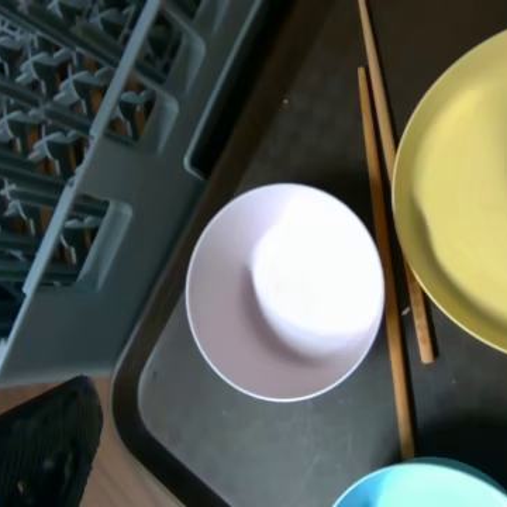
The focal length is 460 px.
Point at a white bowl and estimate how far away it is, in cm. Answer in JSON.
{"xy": [285, 275], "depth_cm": 29.8}
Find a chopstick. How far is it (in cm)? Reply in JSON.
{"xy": [382, 226], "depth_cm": 28.0}
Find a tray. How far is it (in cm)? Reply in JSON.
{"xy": [237, 451], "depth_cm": 30.2}
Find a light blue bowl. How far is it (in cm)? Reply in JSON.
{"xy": [418, 473], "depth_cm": 23.7}
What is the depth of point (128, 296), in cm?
31.2
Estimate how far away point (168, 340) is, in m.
0.33
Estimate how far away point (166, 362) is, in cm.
32.7
